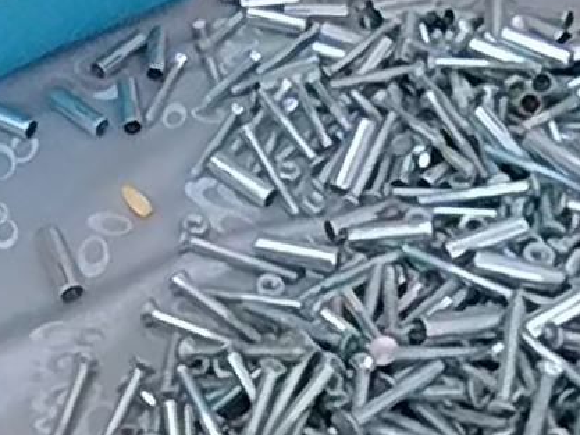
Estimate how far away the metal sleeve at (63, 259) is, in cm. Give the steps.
Edges: (42, 226), (76, 300)
True size: about 3.8 cm
Size in pixels = sqrt((76 - 42)^2 + (300 - 226)^2) = 81 px
Focal length: about 980 px
Distance = focal length * true size / size in pixels = 980 * 3.8 / 81 = 46.0 cm
